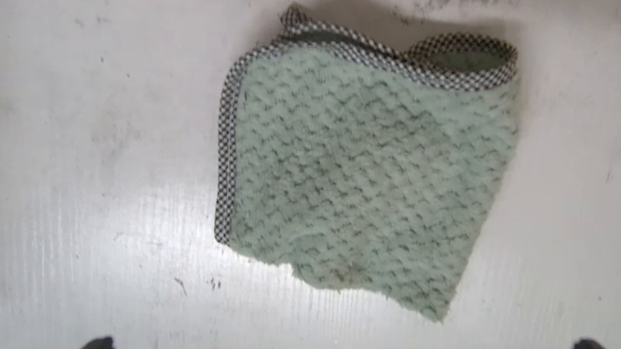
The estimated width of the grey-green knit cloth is fifteen centimetres.
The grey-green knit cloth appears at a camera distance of twenty-three centimetres.
